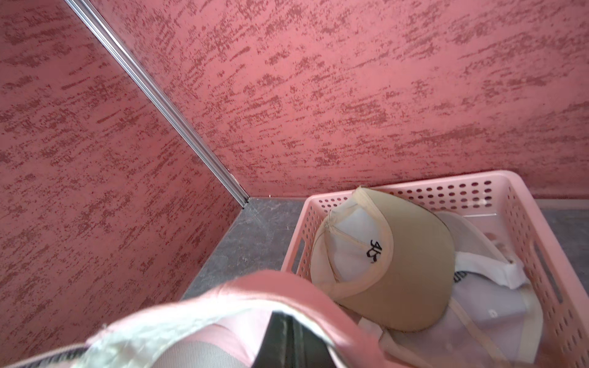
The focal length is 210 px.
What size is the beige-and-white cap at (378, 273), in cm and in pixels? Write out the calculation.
True size ≈ 17.0 cm
Opposite edges: (359, 313), (414, 204)
Apparent size = √((414 - 359)² + (313 - 204)²) = 122 px
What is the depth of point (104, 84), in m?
0.538
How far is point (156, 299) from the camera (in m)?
0.604
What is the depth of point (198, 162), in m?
0.717
